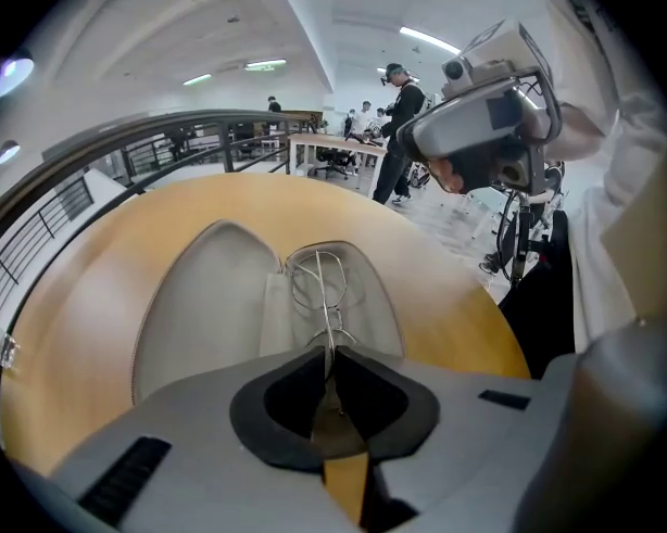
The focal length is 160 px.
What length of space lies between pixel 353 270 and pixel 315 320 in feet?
0.230

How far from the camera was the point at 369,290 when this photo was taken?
169 mm

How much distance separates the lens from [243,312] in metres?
0.135

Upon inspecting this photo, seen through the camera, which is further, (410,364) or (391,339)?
(391,339)

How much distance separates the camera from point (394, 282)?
0.190 meters

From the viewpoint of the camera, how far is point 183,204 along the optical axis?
25.1 centimetres

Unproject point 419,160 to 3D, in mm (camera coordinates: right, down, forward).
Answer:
(54, -66, 84)

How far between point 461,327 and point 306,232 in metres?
0.233

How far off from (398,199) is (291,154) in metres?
1.780

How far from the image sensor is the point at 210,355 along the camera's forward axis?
104 mm

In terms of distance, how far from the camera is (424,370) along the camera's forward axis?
0.065 metres

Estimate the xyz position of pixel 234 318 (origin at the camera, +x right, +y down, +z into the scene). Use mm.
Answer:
(-88, 47, 129)

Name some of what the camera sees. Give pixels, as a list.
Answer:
- glasses [324,301]
- dark curved metal railing [164,121]

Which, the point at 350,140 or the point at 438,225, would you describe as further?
the point at 438,225

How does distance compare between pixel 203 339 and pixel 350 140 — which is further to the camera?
pixel 350 140

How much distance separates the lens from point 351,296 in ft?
0.522

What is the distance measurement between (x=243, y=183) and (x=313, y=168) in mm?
3080

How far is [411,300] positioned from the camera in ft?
0.573
